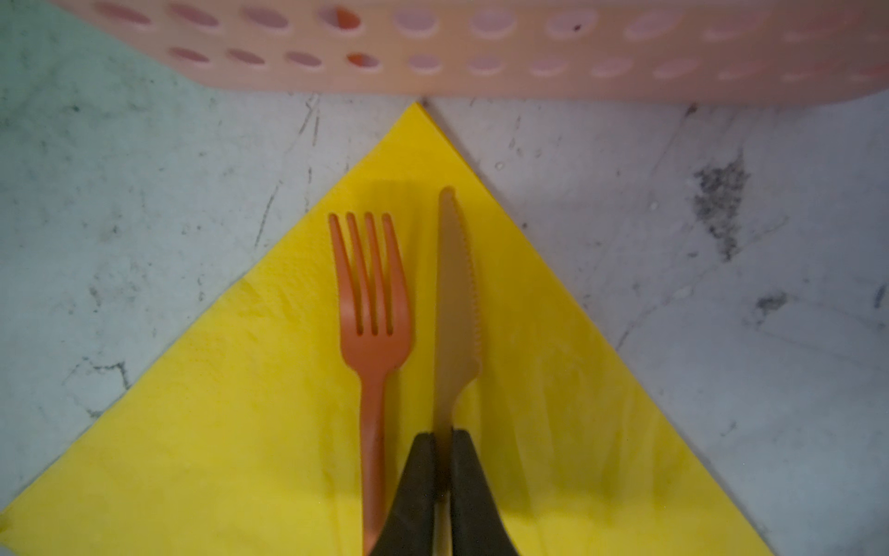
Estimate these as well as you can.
(1) Turning the picture 90 degrees clockwise into portrait, which half would hold the pink basket seen at column 708, row 51, the top or bottom?
Solution: Bottom
(2) In a right-to-left scan of the image, is the pink basket seen at column 708, row 51 met after or before the midpoint?
Solution: Before
